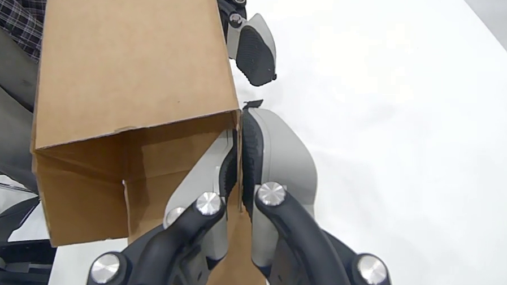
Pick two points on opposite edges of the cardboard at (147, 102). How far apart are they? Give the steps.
Real size ≈ 8.3 cm
Edge pixels: (34, 125), (234, 85)
Size in the image = √((234 - 34)² + (125 - 85)²) = 204 px
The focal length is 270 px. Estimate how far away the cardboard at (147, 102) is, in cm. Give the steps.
Depth = focal length × real size / size in the image = 270 × 8.3 / 204 = 11.0 cm
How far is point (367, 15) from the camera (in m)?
0.40
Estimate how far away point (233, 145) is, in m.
0.11
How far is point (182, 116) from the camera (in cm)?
10.7
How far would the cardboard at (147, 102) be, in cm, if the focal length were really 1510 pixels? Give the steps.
Depth = focal length × real size / size in the image = 1510 × 8.3 / 204 = 61.4 cm
